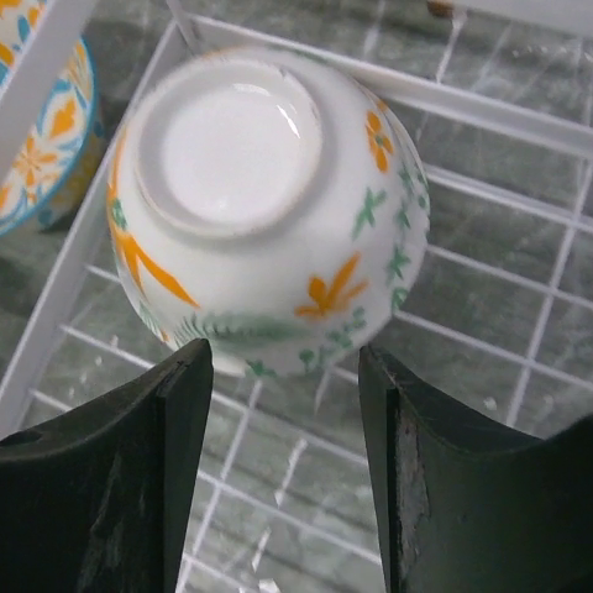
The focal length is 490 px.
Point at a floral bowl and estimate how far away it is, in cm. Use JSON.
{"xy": [267, 190], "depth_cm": 13.2}
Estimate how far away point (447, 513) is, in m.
0.060
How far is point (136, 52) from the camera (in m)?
0.262
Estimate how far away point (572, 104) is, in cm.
22.6
